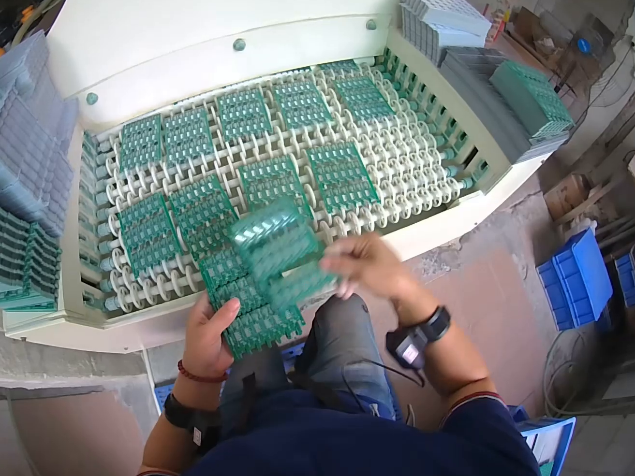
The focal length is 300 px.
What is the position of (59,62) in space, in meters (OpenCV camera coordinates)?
(-0.444, -0.318, 0.304)

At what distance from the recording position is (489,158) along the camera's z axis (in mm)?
458

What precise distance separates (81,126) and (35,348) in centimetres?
60.4

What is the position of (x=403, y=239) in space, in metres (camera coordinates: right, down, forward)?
(0.255, 0.005, 0.848)

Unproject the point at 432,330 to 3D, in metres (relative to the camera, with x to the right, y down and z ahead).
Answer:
(0.147, 0.115, 0.342)

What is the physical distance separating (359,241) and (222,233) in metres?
0.201

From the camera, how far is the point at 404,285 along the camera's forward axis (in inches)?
13.29

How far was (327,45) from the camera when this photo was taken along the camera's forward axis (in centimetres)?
54.4

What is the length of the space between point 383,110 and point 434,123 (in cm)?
12.1

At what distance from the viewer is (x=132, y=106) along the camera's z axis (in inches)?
18.22

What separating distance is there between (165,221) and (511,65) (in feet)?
2.033

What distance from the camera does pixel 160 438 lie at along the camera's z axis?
0.941 feet

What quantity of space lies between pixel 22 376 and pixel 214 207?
0.667 metres

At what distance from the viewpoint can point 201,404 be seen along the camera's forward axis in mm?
317

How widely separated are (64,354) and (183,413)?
0.661 m

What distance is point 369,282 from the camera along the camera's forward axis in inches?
13.44

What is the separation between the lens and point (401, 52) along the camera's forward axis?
55.0cm

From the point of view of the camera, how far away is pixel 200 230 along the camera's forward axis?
42.0 centimetres
